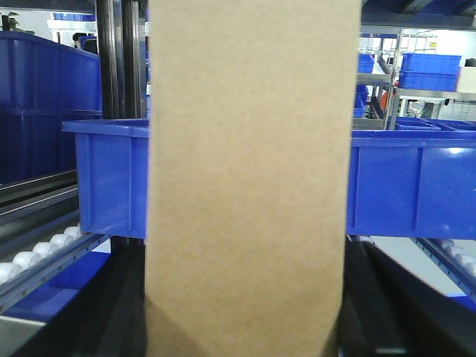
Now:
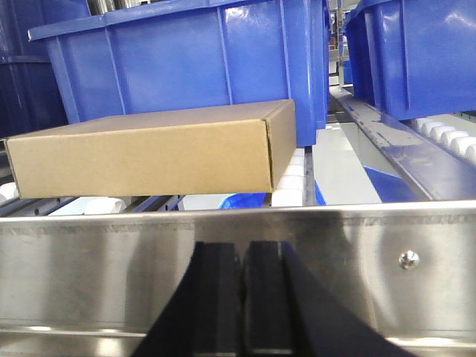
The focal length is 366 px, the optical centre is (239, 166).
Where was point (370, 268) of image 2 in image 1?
out of view
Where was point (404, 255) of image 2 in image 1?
out of view
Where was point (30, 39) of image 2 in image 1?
[62, 127]
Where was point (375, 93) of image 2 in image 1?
hidden
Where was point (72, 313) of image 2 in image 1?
out of view
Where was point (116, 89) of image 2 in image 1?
[126, 182]
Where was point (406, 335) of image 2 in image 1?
out of view
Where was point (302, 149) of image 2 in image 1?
hidden
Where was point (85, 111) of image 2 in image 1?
[95, 192]
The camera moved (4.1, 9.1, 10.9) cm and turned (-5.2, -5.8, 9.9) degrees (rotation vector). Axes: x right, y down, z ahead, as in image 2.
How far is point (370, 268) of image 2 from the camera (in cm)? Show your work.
Match in image 1: out of view, so can't triangulate
Depth ≈ 17.1 cm
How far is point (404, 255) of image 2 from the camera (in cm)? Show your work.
Match in image 1: out of view, so can't triangulate
Depth ≈ 16.8 cm
